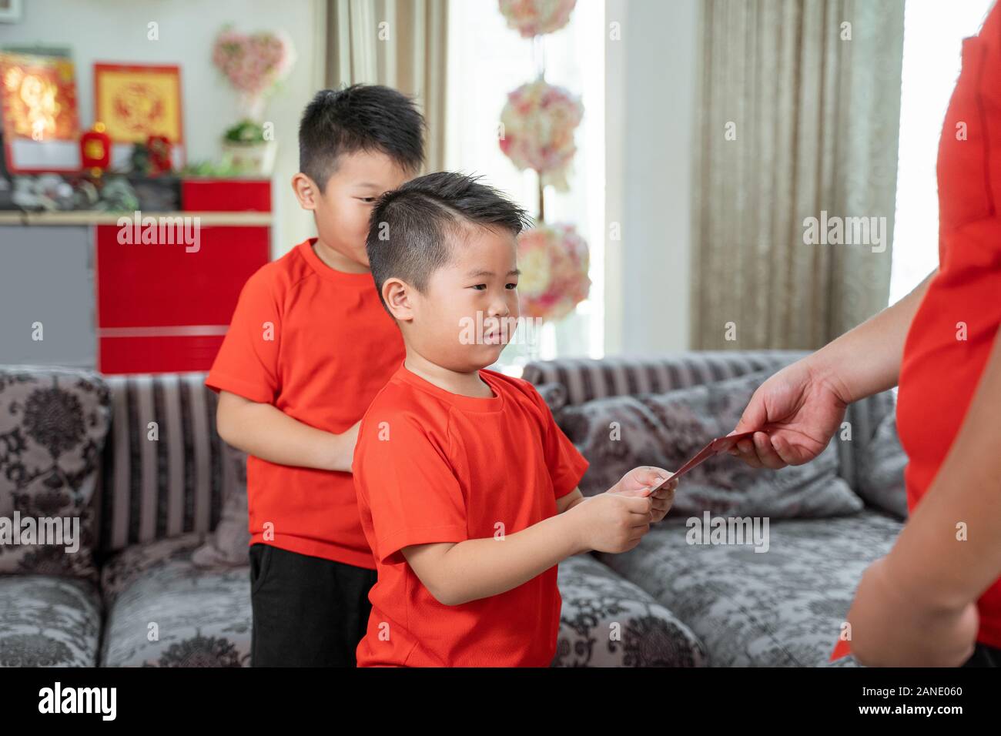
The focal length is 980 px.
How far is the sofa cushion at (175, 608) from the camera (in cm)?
170.9
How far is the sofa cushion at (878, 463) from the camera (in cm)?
231.8
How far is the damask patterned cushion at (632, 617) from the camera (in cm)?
163.3
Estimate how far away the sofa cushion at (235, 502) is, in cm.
194.3
